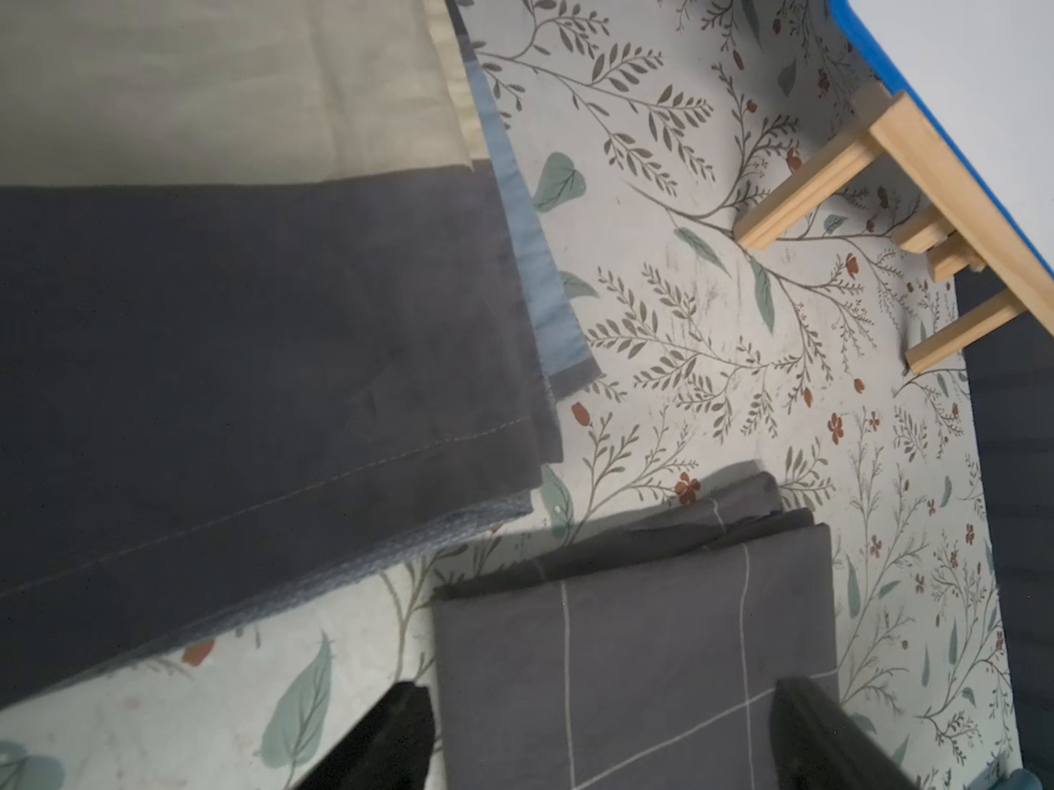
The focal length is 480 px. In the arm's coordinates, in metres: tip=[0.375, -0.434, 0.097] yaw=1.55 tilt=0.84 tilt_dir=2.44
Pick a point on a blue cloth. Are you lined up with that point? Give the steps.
Blue cloth: at (566, 356)
Going straight down, the gripper lands at: (469, 627)
Error right in the picture ≈ 0.032 m
Error up in the picture ≈ 0.087 m
Picture right, in the arm's axes = (cos(yaw), sin(yaw)) = (cos(1.55), sin(1.55)) = (0.021, 1.000)
Picture up, in the arm's axes = (-sin(yaw), cos(yaw)) = (-1.000, 0.021)
Move = error right × picture right + error up × picture up = 0.032 × (0.021, 1.000) + 0.087 × (-1.000, 0.021) = (-0.086, 0.034) m
New position = tip + move = (0.375, -0.434) + (-0.086, 0.034) = (0.289, -0.400) m
Length of the move = √((-0.086)² + 0.034²) = 0.092 m
Lined up (within 0.02 m)? 0.092 ≥ 0.02, so no
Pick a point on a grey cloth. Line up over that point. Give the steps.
Grey cloth: at (231, 398)
Going straight down, the gripper lands at: (469, 627)
Error right in the picture ≈ -0.065 m
Error up in the picture ≈ 0.060 m
Picture right, in the arm's axes = (cos(yaw), sin(yaw)) = (cos(1.55), sin(1.55)) = (0.021, 1.000)
Picture up, in the arm's axes = (-sin(yaw), cos(yaw)) = (-1.000, 0.021)
Move = error right × picture right + error up × picture up = -0.065 × (0.021, 1.000) + 0.060 × (-1.000, 0.021) = (-0.061, -0.064) m
New position = tip + move = (0.375, -0.434) + (-0.061, -0.064) = (0.314, -0.498) m
Length of the move = √((-0.061)² + (-0.064)²) = 0.088 m
Lined up before moving (within 0.02 m)? 0.088 ≥ 0.02, so no
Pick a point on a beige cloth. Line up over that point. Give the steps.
Beige cloth: at (54, 91)
Going straight down, the gripper lands at: (469, 627)
Error right in the picture ≈ -0.099 m
Error up in the picture ≈ 0.117 m
Picture right, in the arm's axes = (cos(yaw), sin(yaw)) = (cos(1.55), sin(1.55)) = (0.021, 1.000)
Picture up, in the arm's axes = (-sin(yaw), cos(yaw)) = (-1.000, 0.021)
Move = error right × picture right + error up × picture up = -0.099 × (0.021, 1.000) + 0.117 × (-1.000, 0.021) = (-0.119, -0.097) m
New position = tip + move = (0.375, -0.434) + (-0.119, -0.097) = (0.256, -0.531) m
Length of the move = √((-0.119)² + (-0.097)²) = 0.154 m
Lined up before moving (within 0.02 m)? 0.154 ≥ 0.02, so no
